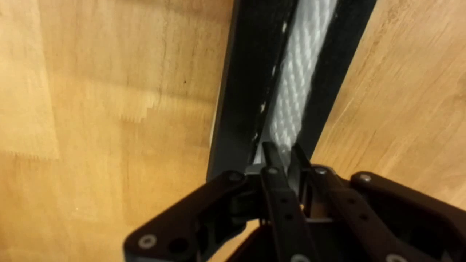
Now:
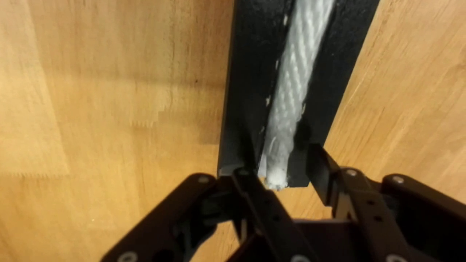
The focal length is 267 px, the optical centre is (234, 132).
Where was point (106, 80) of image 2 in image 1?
[100, 72]
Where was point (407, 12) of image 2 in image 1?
[400, 35]
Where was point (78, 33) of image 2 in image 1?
[78, 24]
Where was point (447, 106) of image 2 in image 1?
[444, 138]
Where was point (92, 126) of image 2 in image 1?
[84, 115]
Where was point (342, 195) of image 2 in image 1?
on the gripper
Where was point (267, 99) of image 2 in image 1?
moved
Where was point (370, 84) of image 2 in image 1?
[361, 104]
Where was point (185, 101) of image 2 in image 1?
[173, 100]
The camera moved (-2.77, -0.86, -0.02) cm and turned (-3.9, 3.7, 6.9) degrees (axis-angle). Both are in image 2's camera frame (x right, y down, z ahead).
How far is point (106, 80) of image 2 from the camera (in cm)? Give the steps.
Match in image 1: (100, 72)
Lens distortion: small
With the camera's turn undone = (100, 72) rotated by (3.9, -3.7, -6.9) degrees = (67, 69)
Shift in x = 67 − 106 = -39 px
Pixels from centre = 67 − 234 = -167 px
Depth = (focal length × move right − pixels from centre × move ahead) / shift = (267 × (-2.77) − (-167) × (-0.02)) / (-39) = (-739.59 − 3.34) / (-39) = -742.93 / (-39) = 19.0 cm
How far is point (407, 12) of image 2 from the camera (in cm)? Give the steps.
Match in image 1: (400, 35)
Lens distortion: small
With the camera's turn undone = (400, 35) rotated by (3.9, -3.7, -6.9) degrees = (368, 0)
Shift in x = 368 − 407 = -39 px
Pixels from centre = 368 − 234 = 134 px
Depth = (focal length × move right − pixels from centre × move ahead) / shift = (267 × (-2.77) − 134 × (-0.02)) / (-39) = (-739.59 − (-2.68)) / (-39) = -736.91 / (-39) = 18.9 cm
